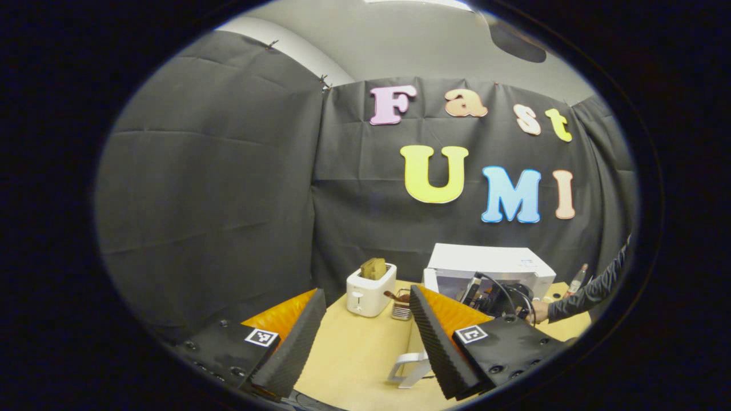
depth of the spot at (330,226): 99 centimetres
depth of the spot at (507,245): 73 centimetres
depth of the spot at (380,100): 97 centimetres
